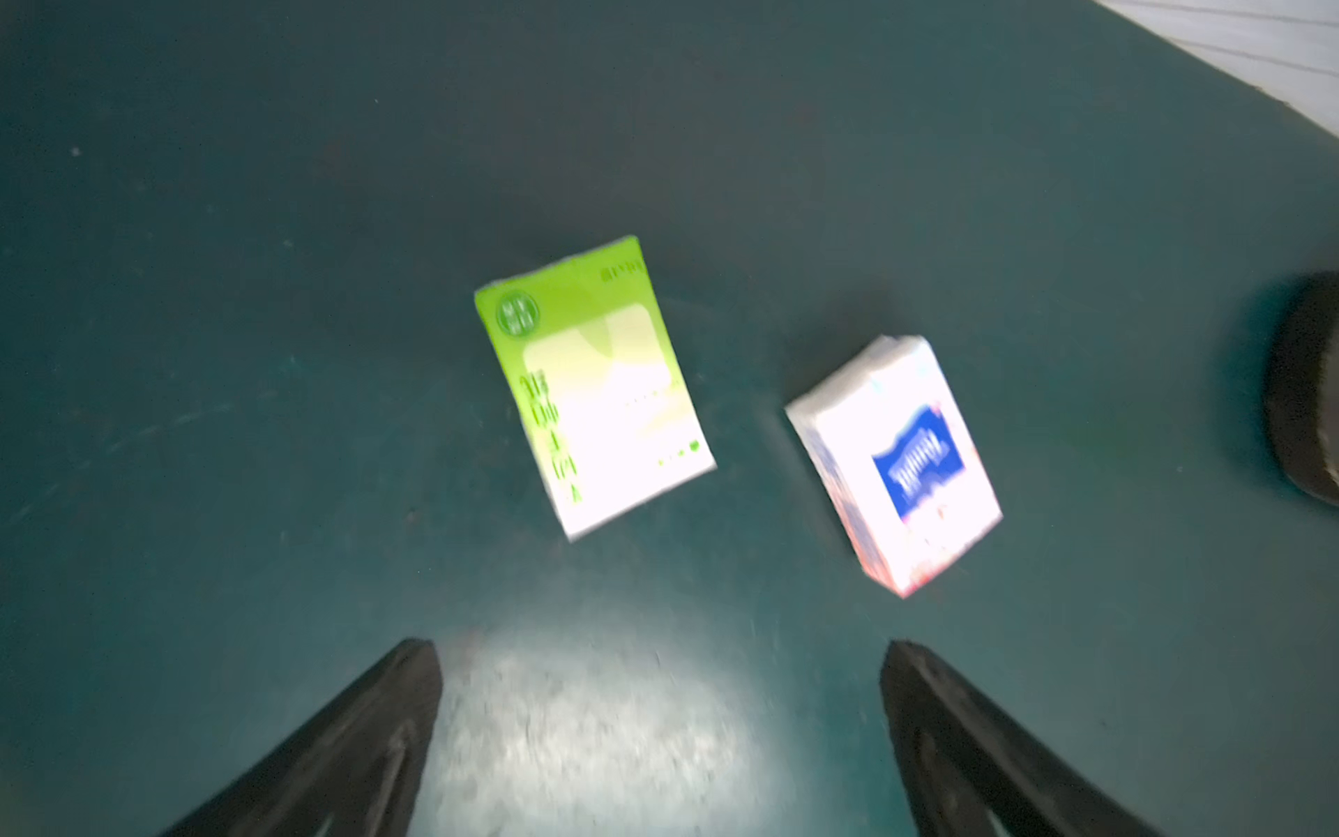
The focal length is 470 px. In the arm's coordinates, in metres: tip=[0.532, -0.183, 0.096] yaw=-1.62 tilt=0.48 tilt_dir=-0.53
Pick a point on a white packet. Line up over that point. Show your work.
White packet: at (894, 465)
Where the gripper would land: (613, 545)
Gap right in the image ~ 0.096 m
Gap up in the image ~ 0.028 m
Image right, in the arm's axes = (cos(yaw), sin(yaw)) = (cos(-1.62), sin(-1.62)) = (-0.049, -0.999)
Image up, in the arm's axes = (-sin(yaw), cos(yaw)) = (0.999, -0.049)
Move = gap right * image right + gap up * image up = 0.096 * (-0.049, -0.999) + 0.028 * (0.999, -0.049) = (0.023, -0.097) m
Target = tip + move = (0.532, -0.183) + (0.023, -0.097) = (0.555, -0.280) m
Distance to move = sqrt(0.023**2 + (-0.097)**2) = 0.100 m
Already lined up (within 0.02 m)? 0.100 >= 0.02, so no
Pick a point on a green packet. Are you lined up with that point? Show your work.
Green packet: at (594, 385)
Where the gripper would land: (613, 545)
Gap right in the image ~ -0.009 m
Gap up in the image ~ 0.055 m
Image right, in the arm's axes = (cos(yaw), sin(yaw)) = (cos(-1.62), sin(-1.62)) = (-0.049, -0.999)
Image up, in the arm's axes = (-sin(yaw), cos(yaw)) = (0.999, -0.049)
Move = gap right * image right + gap up * image up = -0.009 * (-0.049, -0.999) + 0.055 * (0.999, -0.049) = (0.055, 0.006) m
Target = tip + move = (0.532, -0.183) + (0.055, 0.006) = (0.587, -0.177) m
Distance to move = sqrt(0.055**2 + 0.006**2) = 0.055 m
Lined up (within 0.02 m)? 0.055 >= 0.02, so no
